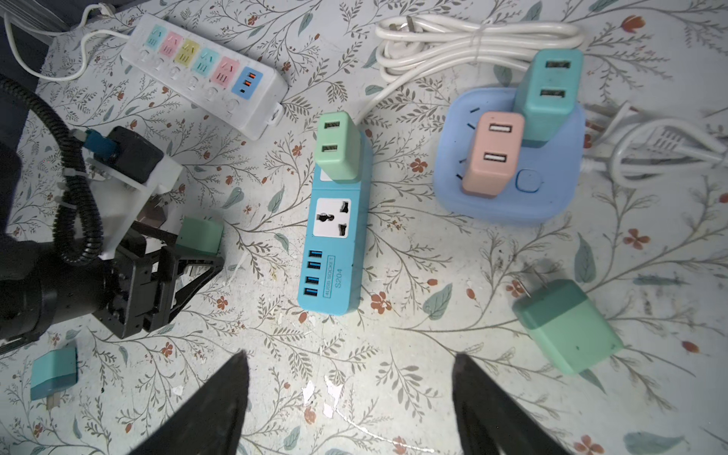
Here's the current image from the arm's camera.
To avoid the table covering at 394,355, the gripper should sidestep left.
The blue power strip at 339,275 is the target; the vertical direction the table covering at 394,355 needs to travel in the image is up.
